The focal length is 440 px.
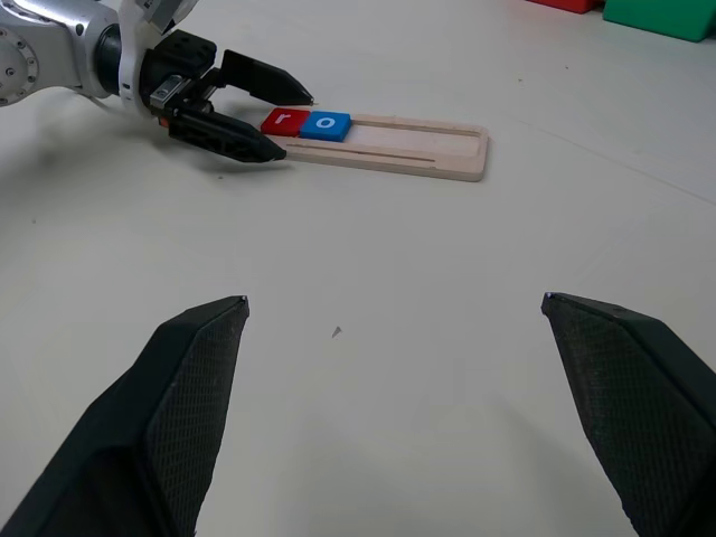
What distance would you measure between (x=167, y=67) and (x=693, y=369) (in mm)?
319

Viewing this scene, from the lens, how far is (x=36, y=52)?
27.6 cm

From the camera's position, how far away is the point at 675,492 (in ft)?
0.204

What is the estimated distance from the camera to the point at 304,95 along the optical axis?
13.68 inches

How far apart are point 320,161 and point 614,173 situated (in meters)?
0.192

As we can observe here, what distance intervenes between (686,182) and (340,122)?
227mm

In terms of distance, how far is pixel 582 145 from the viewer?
0.993 ft

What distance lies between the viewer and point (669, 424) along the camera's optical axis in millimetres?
63

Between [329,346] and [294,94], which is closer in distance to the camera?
[329,346]

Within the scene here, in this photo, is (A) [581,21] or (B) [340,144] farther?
(A) [581,21]

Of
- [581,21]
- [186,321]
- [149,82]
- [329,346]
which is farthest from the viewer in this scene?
[581,21]

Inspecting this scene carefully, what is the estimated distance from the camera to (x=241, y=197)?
0.931 ft

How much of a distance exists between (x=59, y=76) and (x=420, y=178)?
0.254m

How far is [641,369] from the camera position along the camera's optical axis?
70 millimetres

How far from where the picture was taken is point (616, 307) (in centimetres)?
8.4

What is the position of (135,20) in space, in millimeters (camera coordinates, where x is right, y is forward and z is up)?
(-134, 269, 153)

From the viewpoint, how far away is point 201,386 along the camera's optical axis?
0.242ft

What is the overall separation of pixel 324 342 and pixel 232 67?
0.239 meters

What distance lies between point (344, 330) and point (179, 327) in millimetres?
139

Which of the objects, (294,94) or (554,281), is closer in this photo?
(554,281)

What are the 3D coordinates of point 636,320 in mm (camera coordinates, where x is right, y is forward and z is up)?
(49, 75, -9)

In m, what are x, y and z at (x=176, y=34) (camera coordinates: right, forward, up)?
(-0.123, 0.305, 0.163)

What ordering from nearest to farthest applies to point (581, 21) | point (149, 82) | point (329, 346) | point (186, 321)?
1. point (186, 321)
2. point (329, 346)
3. point (149, 82)
4. point (581, 21)
